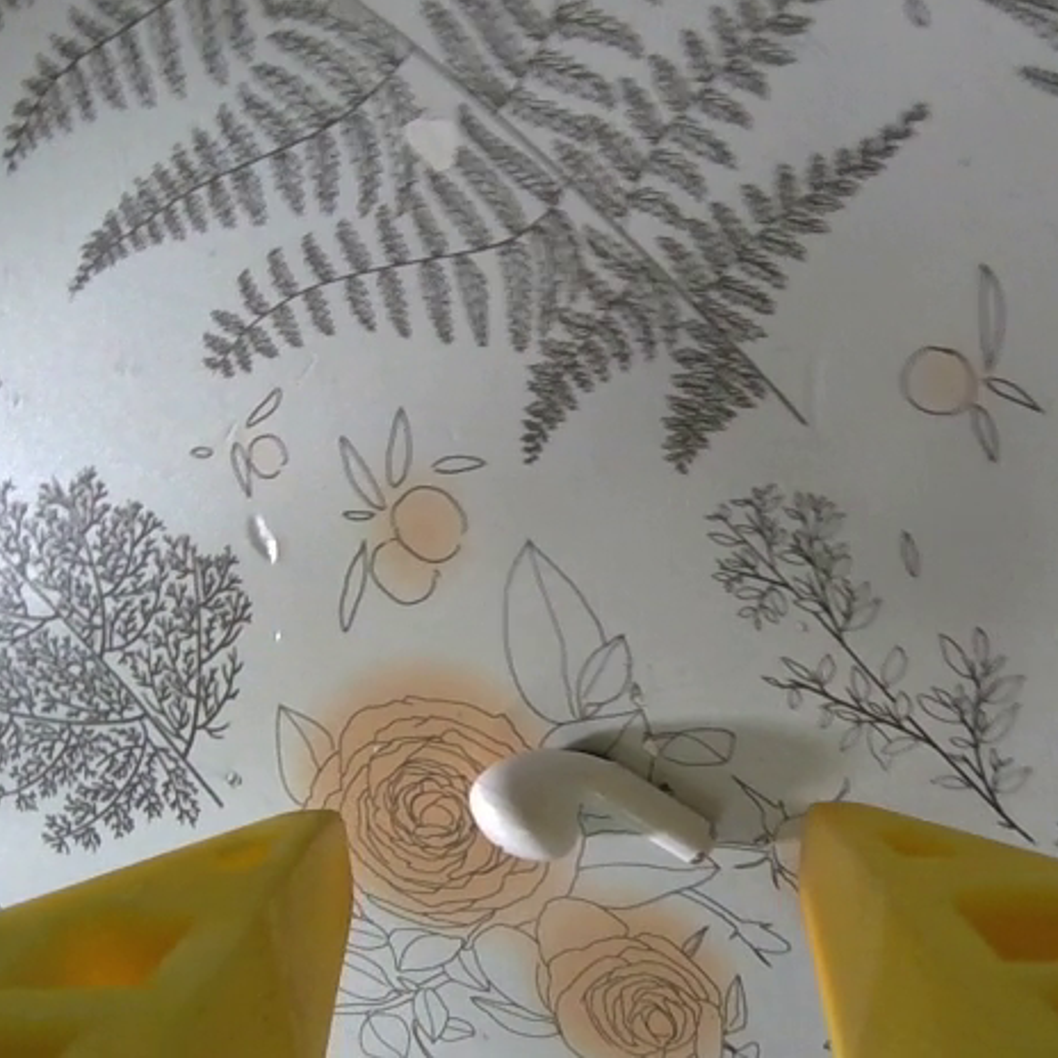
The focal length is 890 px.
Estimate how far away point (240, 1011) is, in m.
0.065
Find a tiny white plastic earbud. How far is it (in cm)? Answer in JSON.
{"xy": [525, 801], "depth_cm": 12.1}
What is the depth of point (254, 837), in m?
0.083
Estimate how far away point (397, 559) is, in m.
0.123
